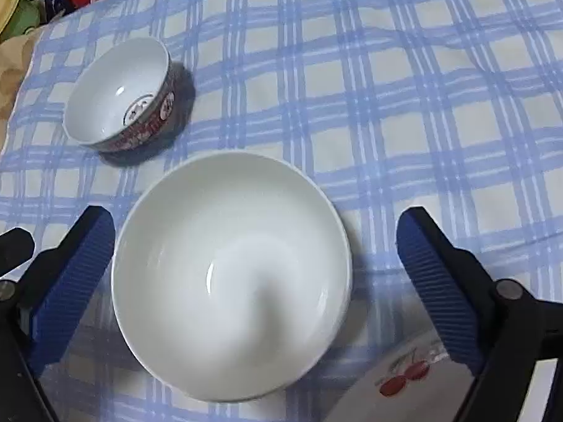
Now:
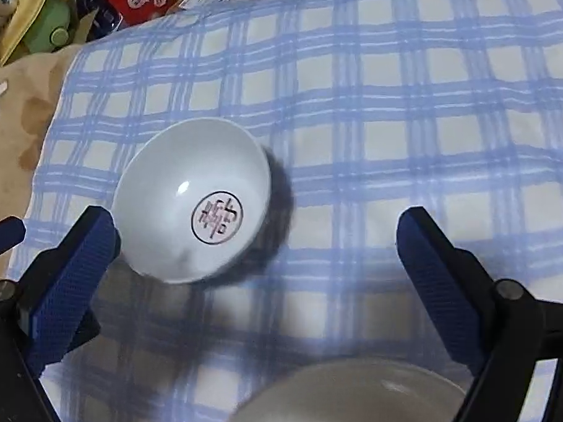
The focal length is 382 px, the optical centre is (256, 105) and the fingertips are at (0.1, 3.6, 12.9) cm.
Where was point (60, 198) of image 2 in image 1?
[28, 130]
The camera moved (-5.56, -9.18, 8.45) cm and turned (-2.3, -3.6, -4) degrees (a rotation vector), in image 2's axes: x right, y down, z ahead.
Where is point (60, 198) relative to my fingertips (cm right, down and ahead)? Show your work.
Same point in image 1: (28, 130)
Lens distortion: too large to triangulate
Depth ≈ 31.2 cm
Right of the camera ≈ -18.1 cm
Down from the camera ≈ 8.6 cm
From the fingertips = (right, down, depth) − fingertips = (-18.1, 8.6, 31.2) − (0.1, 3.6, 12.9) = (-18.2, 5.0, 18.3) cm
Between the fingers? no
